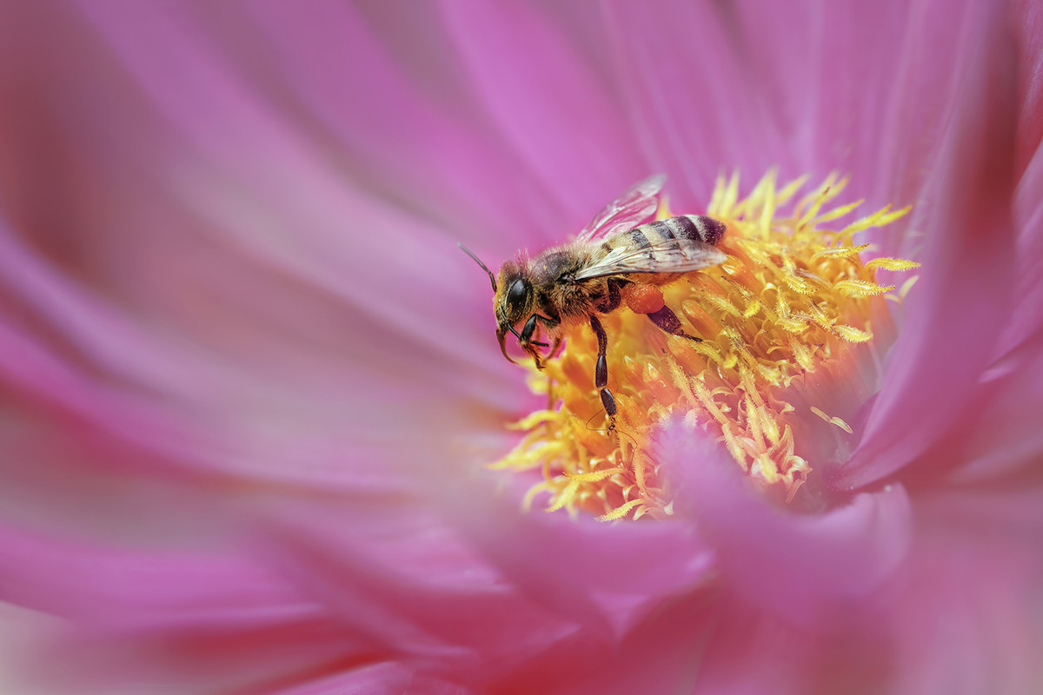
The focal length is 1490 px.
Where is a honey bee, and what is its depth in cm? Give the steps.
Location: (603, 276)
Opposite edges: (496, 334), (718, 220)
Apparent size = sqrt((718 - 496)^2 + (334 - 220)^2) = 250 px
True size: about 1.2 cm
Distance = focal length * true size / apparent size = 1490 * 1.2 / 250 = 7.2 cm
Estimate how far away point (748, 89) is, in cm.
8.8
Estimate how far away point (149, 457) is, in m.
0.073
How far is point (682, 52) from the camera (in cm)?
8.8
